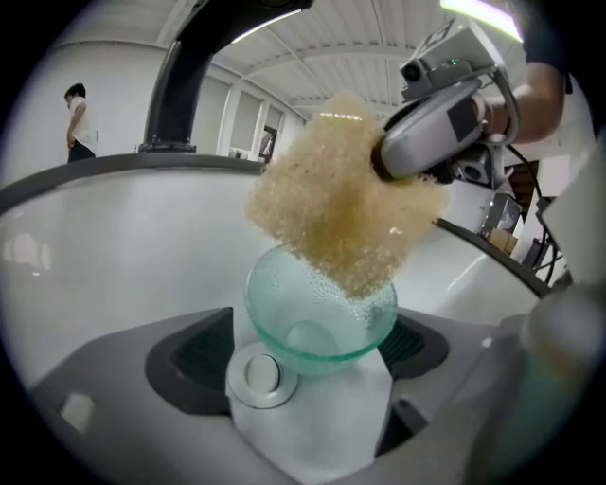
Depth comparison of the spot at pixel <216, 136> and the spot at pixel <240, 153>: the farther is the spot at pixel <240, 153>.
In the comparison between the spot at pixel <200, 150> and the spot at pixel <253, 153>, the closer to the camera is the spot at pixel <200, 150>.
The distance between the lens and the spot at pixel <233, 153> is 304 cm.
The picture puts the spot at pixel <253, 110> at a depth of 280 cm.
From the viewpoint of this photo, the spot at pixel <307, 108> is 332 cm away.
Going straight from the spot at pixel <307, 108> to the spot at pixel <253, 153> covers 211 cm.
